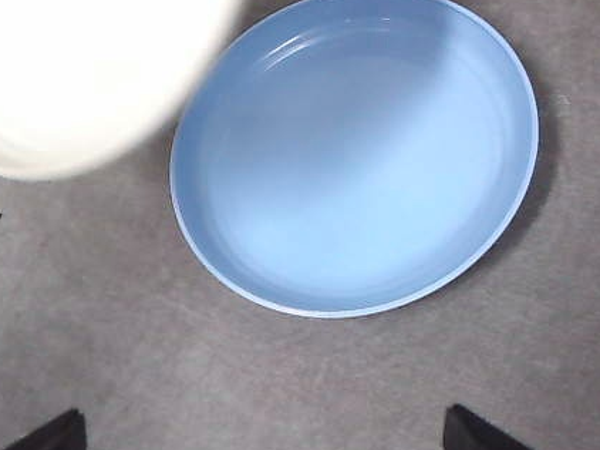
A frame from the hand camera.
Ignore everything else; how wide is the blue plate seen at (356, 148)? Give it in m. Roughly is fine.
Just about 0.20 m.
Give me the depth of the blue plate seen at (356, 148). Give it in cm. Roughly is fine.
Roughly 37 cm from the viewpoint.
